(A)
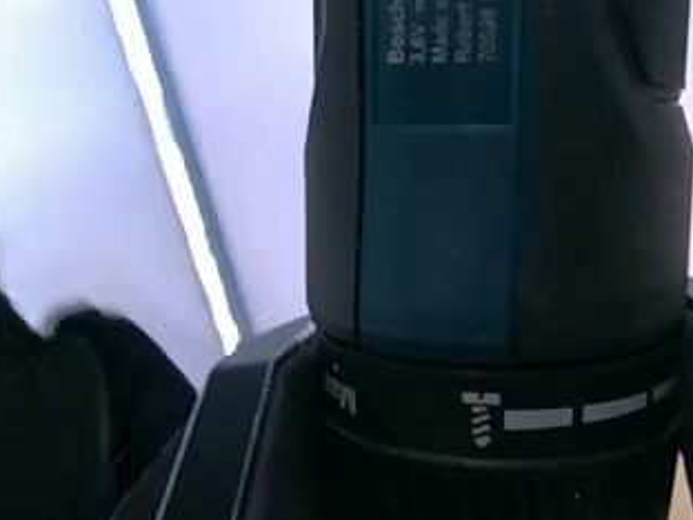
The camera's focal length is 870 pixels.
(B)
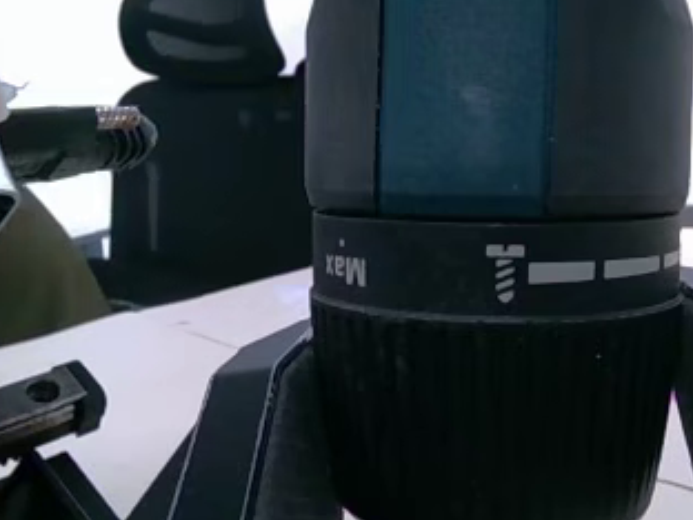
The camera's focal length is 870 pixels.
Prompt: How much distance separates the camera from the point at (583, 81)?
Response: 7.1 cm

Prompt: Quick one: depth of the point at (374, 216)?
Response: 7.8 cm

